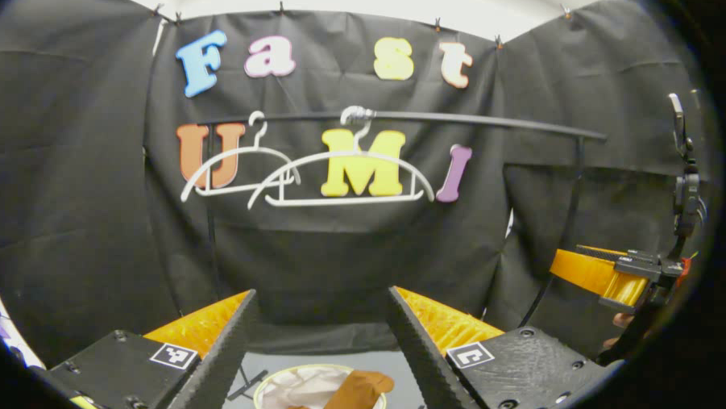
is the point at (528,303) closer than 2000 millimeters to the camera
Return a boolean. true
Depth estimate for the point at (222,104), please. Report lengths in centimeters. About 80.6 centimeters from the camera.
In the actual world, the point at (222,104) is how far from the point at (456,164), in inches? Roughly 38.2 inches in a straight line.
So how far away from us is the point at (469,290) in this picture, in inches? Around 43.8 inches.
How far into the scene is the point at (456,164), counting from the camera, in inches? The point at (456,164) sits about 39.4 inches away.
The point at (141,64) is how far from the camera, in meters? That's 0.602 meters.
